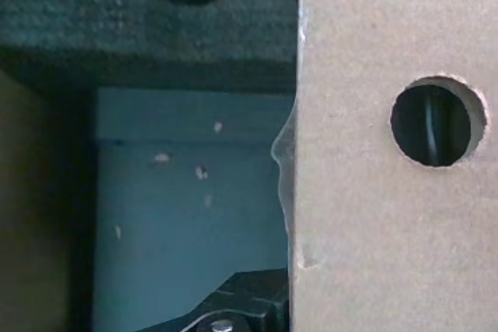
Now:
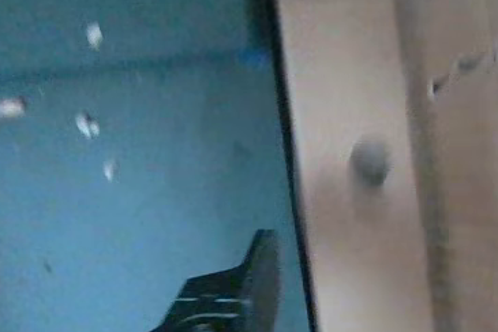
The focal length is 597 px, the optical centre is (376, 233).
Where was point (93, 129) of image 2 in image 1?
[204, 175]
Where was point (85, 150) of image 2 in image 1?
[197, 187]
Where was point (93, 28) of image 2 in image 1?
[218, 124]
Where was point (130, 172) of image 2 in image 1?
[220, 203]
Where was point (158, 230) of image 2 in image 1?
[228, 239]
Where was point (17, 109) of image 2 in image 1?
[165, 159]
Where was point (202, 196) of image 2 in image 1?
[257, 224]
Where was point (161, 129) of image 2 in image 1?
[241, 182]
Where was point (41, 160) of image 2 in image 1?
[172, 189]
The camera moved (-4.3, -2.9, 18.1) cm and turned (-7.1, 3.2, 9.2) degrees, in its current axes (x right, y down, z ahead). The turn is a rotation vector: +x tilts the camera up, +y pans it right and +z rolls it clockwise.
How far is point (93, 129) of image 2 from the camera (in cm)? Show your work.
In image 1: (204, 175)
Lens distortion: small
Without the rotation = (204, 175) rotated by (7.1, -3.2, -9.2) degrees = (151, 130)
Shift in x = 151 - 93 = 58 px
Pixels from centre = 151 - 376 = -225 px
Depth = (focal length × move right - pixels from centre × move ahead) / shift = (597 × (-4.3) - (-225) × 18.1) / 58 = (-2567.1 - (-4072.5)) / 58 = 1505.4 / 58 = 26.0 cm
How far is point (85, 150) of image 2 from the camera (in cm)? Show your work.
In image 1: (197, 187)
Lens distortion: small
Without the rotation = (197, 187) rotated by (7.1, -3.2, -9.2) degrees = (146, 143)
Shift in x = 146 - 85 = 61 px
Pixels from centre = 146 - 376 = -230 px
Depth = (focal length × move right - pixels from centre × move ahead) / shift = (597 × (-4.3) - (-230) × 18.1) / 61 = (-2567.1 - (-4163)) / 61 = 1595.9 / 61 = 26.2 cm
